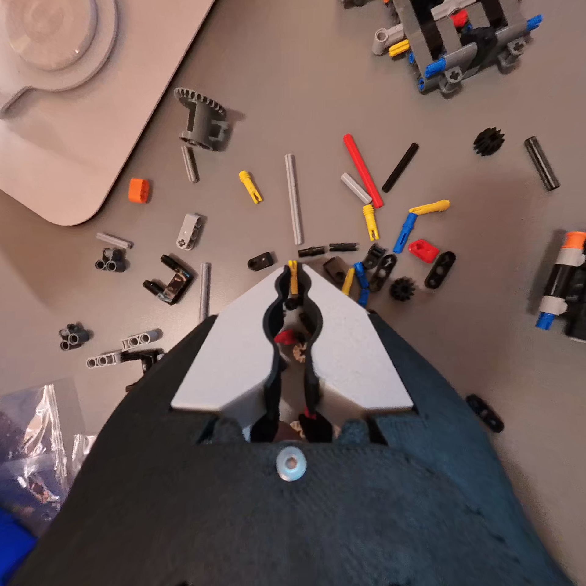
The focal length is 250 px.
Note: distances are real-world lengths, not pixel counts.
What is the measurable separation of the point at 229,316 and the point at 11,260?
19.7 centimetres

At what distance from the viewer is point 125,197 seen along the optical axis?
0.166m

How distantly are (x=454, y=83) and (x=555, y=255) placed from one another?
109 millimetres

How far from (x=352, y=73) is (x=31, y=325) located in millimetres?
272

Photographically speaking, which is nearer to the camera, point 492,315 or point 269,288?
point 269,288

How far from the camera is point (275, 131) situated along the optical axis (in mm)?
155

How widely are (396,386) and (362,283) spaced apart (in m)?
0.084

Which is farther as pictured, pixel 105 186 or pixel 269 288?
pixel 105 186

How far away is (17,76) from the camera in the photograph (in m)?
0.163

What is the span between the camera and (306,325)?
150 mm

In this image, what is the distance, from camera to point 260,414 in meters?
0.074

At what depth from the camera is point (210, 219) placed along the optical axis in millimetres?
160

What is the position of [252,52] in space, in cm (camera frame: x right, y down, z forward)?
(-2.6, -15.2, 15.5)

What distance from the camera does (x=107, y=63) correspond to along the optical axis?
0.162 metres

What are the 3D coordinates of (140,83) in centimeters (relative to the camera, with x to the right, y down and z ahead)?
(-9.9, -13.6, 16.0)

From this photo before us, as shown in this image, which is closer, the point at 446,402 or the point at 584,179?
the point at 446,402

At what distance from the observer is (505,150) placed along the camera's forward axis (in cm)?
14.0

